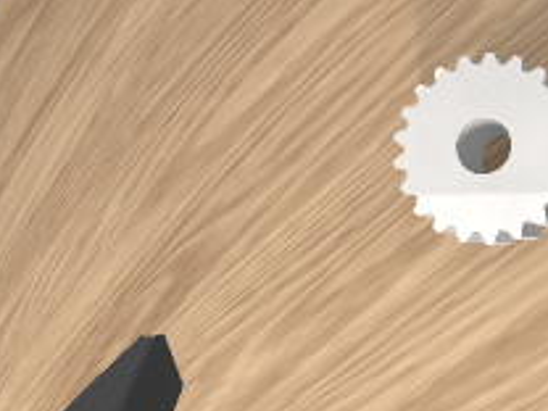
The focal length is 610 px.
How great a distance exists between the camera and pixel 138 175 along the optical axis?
24.5 centimetres

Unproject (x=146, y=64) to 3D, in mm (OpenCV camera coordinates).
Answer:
(-55, -59, 247)

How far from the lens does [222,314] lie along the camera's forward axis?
0.215 meters

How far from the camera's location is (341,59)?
0.192m

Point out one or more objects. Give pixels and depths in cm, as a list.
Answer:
- gear [467, 133]: 14.7 cm

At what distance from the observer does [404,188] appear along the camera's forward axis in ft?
0.497

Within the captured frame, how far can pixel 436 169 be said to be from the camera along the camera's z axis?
14.7 centimetres

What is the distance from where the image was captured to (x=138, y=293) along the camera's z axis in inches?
9.54

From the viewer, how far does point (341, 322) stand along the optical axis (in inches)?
7.34

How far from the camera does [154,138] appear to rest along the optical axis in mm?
241

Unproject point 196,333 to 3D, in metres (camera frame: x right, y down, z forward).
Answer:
(-0.030, 0.046, 0.223)
